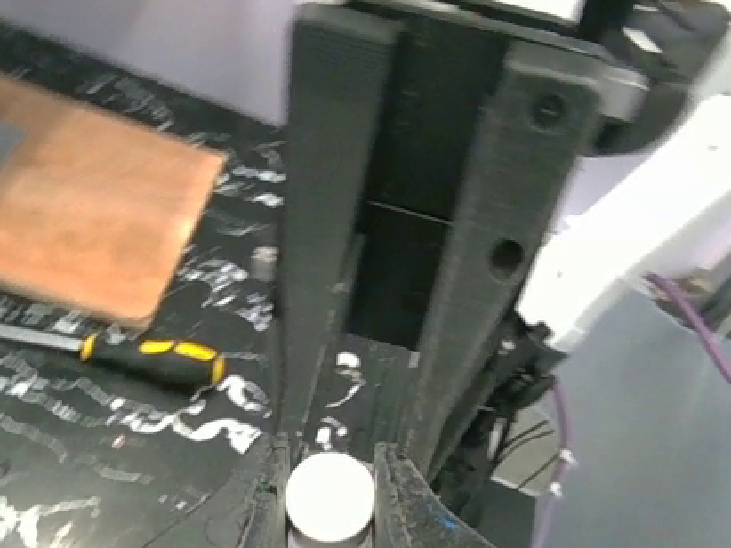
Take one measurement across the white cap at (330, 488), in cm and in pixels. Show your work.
Real size: about 1.5 cm
Edges: (330, 452), (330, 541)
Size in pixels = 541 - 452 = 89 px
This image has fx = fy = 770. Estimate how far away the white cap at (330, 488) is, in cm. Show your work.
Depth = focal length * real size / size in pixels = 770 * 1.5 / 89 = 13.0 cm
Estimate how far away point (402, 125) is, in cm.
18.4
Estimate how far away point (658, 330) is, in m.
0.81
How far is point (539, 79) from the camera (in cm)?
15.7
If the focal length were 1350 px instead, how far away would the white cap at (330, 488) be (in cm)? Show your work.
Depth = focal length * real size / size in pixels = 1350 * 1.5 / 89 = 22.8 cm
